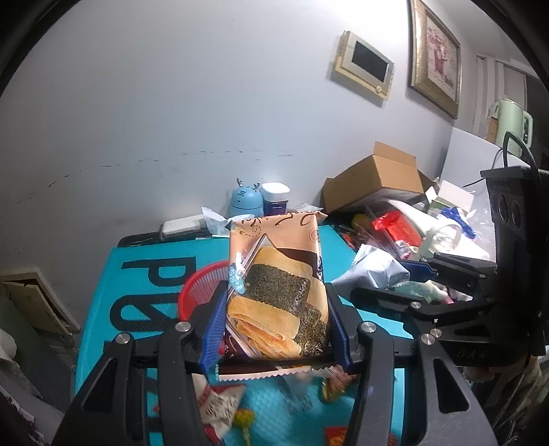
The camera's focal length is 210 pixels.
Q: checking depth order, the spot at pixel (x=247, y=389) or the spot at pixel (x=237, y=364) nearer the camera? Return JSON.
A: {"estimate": "spot at pixel (x=237, y=364)"}
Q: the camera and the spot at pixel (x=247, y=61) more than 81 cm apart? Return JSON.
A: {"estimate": false}
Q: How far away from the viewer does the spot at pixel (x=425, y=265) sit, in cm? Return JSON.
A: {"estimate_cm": 14.5}
